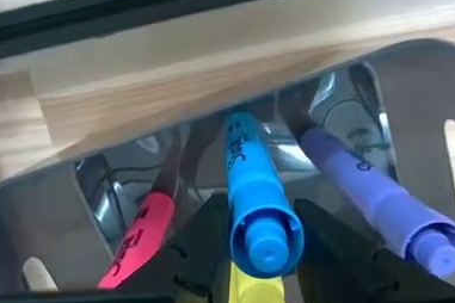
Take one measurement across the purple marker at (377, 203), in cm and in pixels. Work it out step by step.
Real span ≈ 1.6 cm
Endpoints: (366, 219), (394, 181)
Span in the image = √((394 − 366)² + (219 − 181)²) = 47 px
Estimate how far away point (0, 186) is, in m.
0.136
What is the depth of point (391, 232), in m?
0.112
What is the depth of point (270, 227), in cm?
8.8
